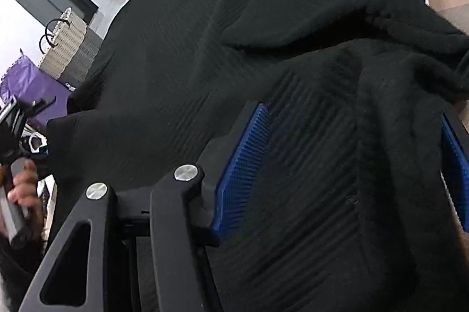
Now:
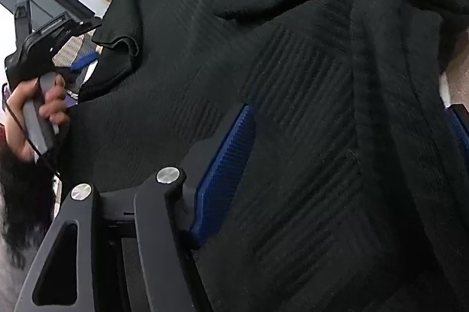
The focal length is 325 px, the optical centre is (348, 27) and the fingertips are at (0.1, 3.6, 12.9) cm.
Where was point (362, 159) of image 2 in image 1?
[361, 209]
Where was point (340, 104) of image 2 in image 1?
[343, 151]
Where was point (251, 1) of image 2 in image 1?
[260, 36]
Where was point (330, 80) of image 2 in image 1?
[335, 128]
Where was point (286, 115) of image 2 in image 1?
[291, 155]
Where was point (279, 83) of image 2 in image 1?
[285, 125]
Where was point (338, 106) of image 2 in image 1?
[341, 153]
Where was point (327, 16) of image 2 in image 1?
[335, 69]
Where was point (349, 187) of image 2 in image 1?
[345, 229]
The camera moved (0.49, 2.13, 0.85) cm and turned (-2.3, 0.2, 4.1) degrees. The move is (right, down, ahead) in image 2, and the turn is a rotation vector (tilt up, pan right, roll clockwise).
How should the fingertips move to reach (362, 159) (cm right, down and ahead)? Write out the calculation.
Match in image 1: (361, 209)
Lens distortion: too large to triangulate
Depth ≈ 11.9 cm
Right of the camera ≈ 0.5 cm
Down from the camera ≈ 5.1 cm
From the fingertips = (right, down, depth) − fingertips = (0.5, 5.1, 11.9) − (0.1, 3.6, 12.9) = (0.4, 1.5, -1.0) cm
Between the fingers? maybe
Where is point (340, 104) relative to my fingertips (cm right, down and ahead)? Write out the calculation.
Match in image 1: (343, 151)
Lens distortion: too large to triangulate
Depth ≈ 15.1 cm
Right of the camera = (x − centre x) × depth ÷ focal length = (340 − 348) × 15.1 ÷ 325 = -0.4 cm
Down from the camera = (y − centre y) × depth ÷ focal length = (104 − 27) × 15.1 ÷ 325 = 3.6 cm
From the fingertips = (right, down, depth) − fingertips = (-0.4, 3.6, 15.1) − (0.1, 3.6, 12.9) = (-0.5, 0.0, 2.2) cm
Between the fingers? no
